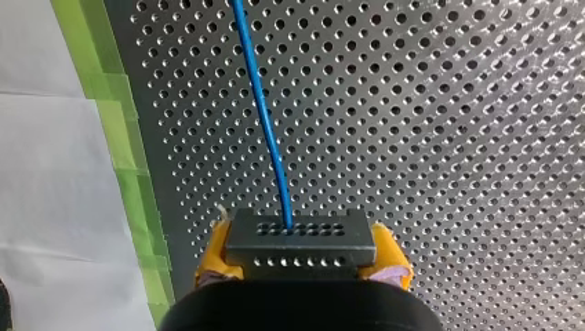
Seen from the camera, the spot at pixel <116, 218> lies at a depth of 51 cm.
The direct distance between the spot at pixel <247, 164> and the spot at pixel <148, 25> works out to 16 cm.
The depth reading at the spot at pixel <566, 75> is 35 cm.
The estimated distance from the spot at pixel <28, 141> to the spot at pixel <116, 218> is 13 cm.
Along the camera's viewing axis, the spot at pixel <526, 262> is 46 cm out.
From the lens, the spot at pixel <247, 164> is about 44 cm away.
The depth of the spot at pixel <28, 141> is 47 cm.
